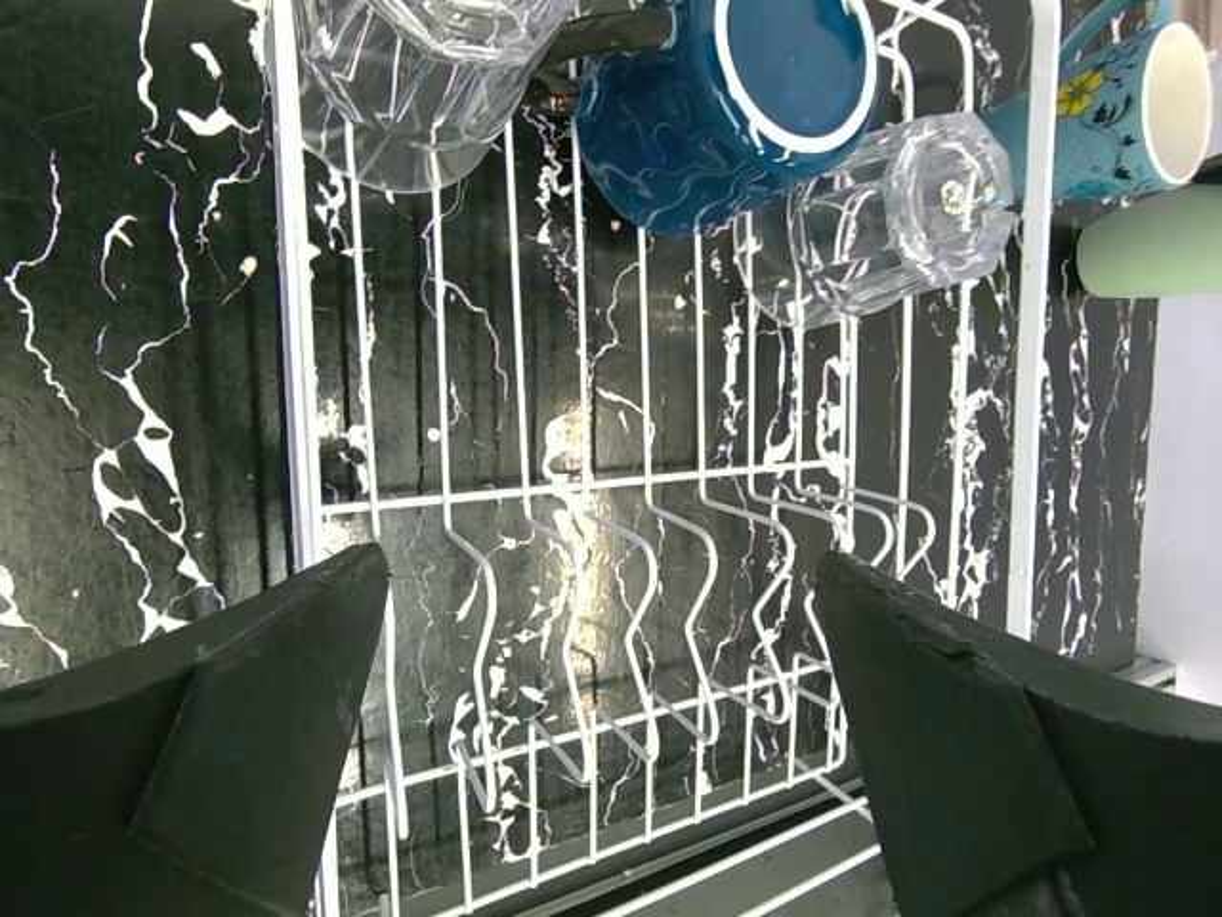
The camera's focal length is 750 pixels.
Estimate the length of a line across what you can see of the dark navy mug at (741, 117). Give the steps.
Actual size ≈ 11.1 cm
Opposite edges: (577, 117), (869, 117)
Apparent size = 869 - 577 = 292 px
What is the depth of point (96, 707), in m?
0.07
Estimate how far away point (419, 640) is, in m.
0.30
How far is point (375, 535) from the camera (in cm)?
28.8
